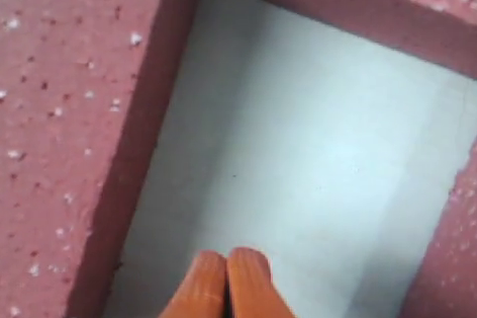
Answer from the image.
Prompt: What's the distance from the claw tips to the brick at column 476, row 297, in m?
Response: Close to 0.063 m.

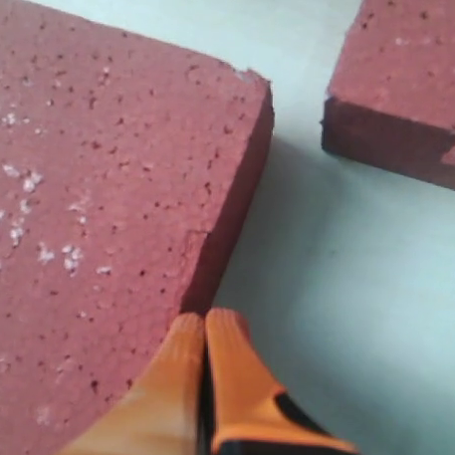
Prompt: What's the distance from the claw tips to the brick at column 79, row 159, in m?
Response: Close to 0.058 m.

